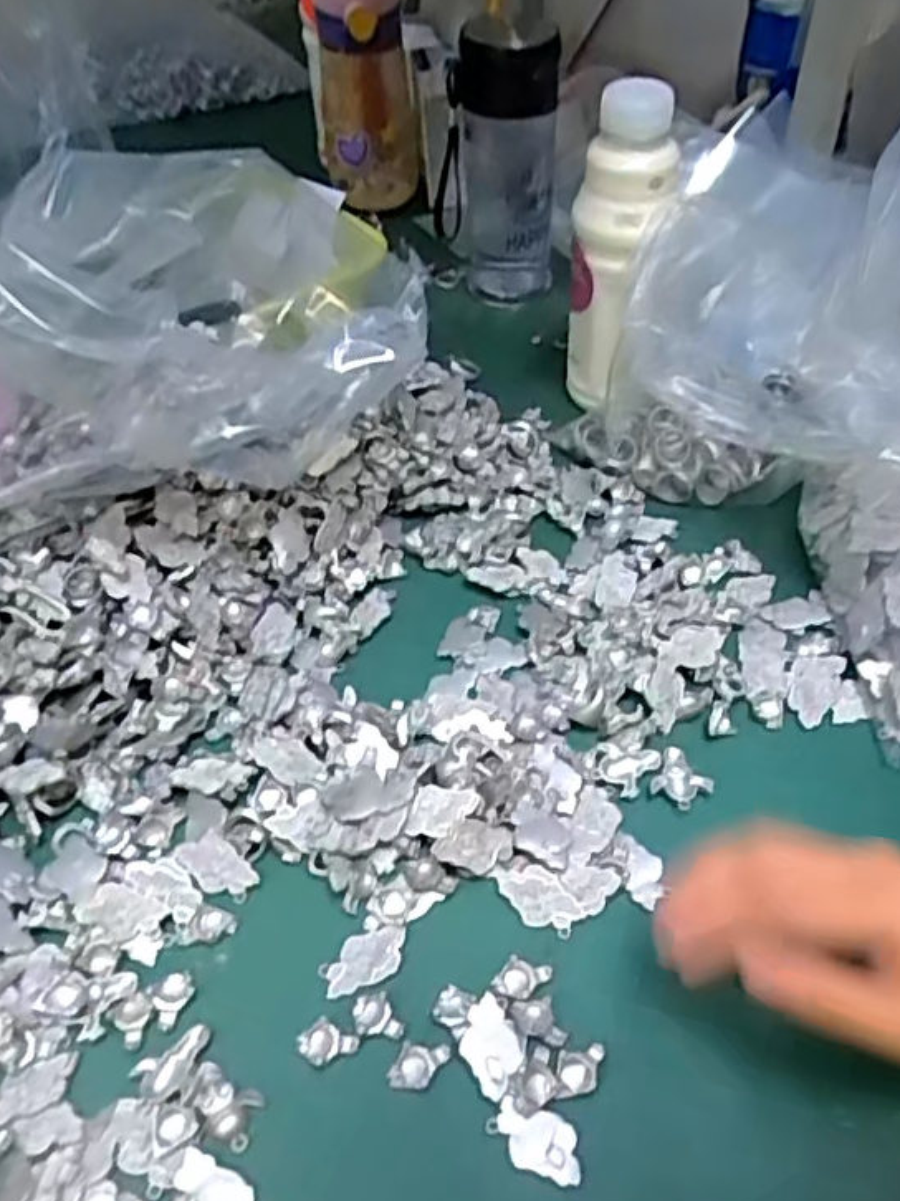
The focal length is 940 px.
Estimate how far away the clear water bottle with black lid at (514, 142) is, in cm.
70.3
